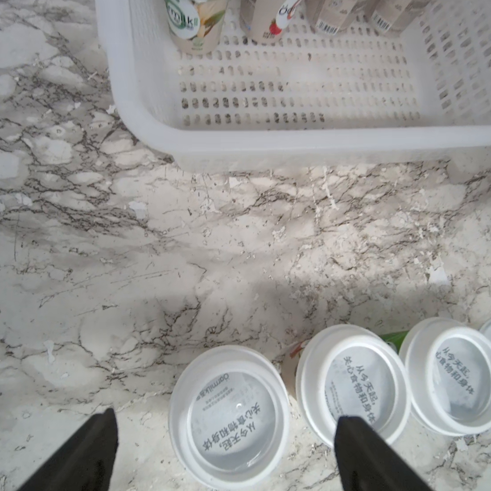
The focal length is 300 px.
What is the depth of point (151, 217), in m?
0.25
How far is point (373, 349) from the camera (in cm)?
18.4
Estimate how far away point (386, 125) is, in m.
0.31
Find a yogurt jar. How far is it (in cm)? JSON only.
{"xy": [344, 375], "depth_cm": 18.2}
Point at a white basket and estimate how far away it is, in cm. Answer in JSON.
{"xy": [484, 78], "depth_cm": 25.9}
